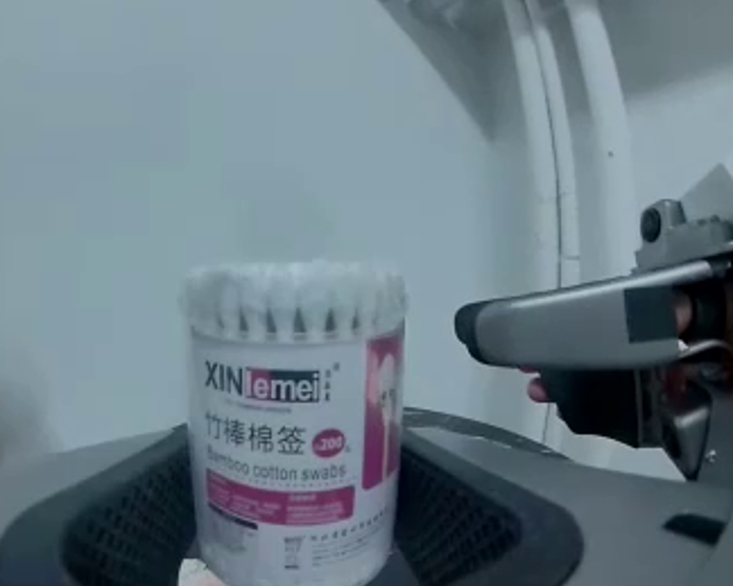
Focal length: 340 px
Input: How much distance separates the camera from the point at (537, 250) (inches)? Roughly is fine. Return JSON.
Output: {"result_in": 37}
Input: Report the depth value at the point at (186, 222). Give it in inches. Roughly is fine. Return JSON.
Output: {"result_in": 27}
Input: Is it the point at (274, 59) or the point at (80, 444) that's farther from the camera? Return JSON.
Output: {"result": "point at (274, 59)"}
Input: Between the point at (496, 345) and the point at (35, 207), which is at greater depth? Return JSON.
Output: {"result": "point at (35, 207)"}
Input: Depth estimate for the point at (525, 182), please. Give it in inches. Roughly is fine. Return JSON.
Output: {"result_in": 47}
Input: How far is the point at (537, 250) from the point at (496, 345) (inches)? Roughly is fine. Return JSON.
Output: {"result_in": 37}
Input: Estimate, in the real 3D scene, the distance from the point at (186, 222) to the point at (35, 207). Give it in inches. Roughly is fine. Return JSON.
Output: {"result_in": 13}
